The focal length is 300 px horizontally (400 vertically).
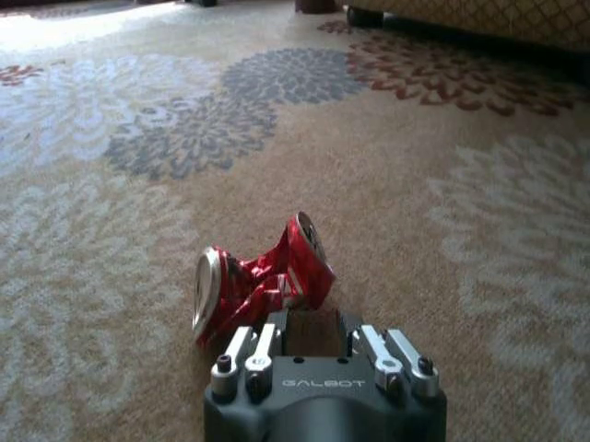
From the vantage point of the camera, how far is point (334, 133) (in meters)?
0.471

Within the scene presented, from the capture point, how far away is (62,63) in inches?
33.14

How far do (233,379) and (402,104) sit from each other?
52.0 centimetres

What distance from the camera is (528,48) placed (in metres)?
0.799

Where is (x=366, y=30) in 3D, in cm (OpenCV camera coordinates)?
(22.8, -47.6, 98.2)

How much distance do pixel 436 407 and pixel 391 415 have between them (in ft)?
0.061

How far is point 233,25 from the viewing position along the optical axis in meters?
1.136

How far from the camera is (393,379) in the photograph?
0.118 metres

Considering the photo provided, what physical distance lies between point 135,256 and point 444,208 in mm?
331

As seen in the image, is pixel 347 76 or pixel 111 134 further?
pixel 347 76

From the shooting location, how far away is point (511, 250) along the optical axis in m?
0.285

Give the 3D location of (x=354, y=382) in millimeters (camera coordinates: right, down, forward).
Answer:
(24, 49, 123)

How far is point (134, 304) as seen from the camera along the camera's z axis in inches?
10.18

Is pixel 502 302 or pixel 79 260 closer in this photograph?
pixel 502 302

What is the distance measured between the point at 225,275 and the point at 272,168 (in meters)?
0.206

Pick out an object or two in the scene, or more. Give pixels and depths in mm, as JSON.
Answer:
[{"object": "crushed red can", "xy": [263, 277], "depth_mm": 236}]

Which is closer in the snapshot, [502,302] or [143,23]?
[502,302]

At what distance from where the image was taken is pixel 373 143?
0.443m
